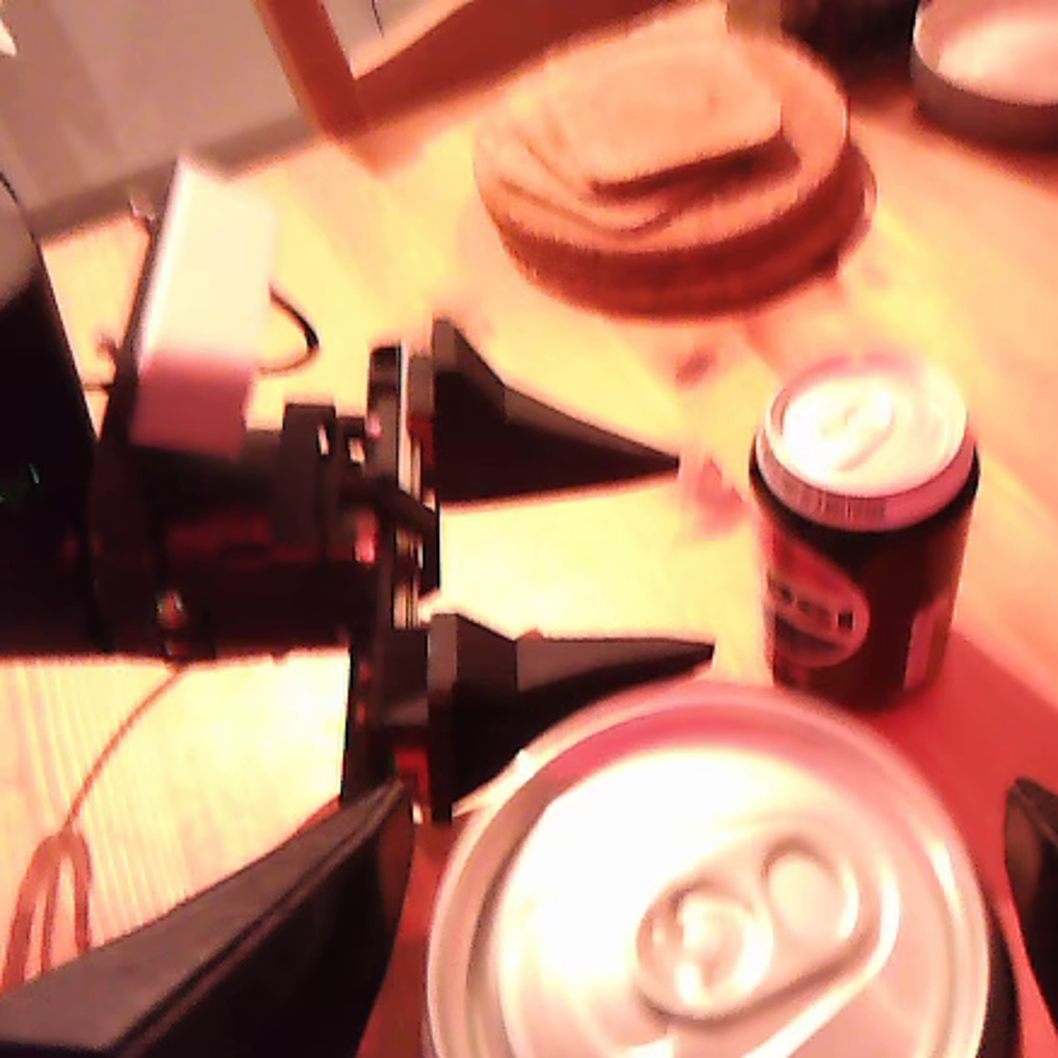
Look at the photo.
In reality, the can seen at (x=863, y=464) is 0.058 metres wide.
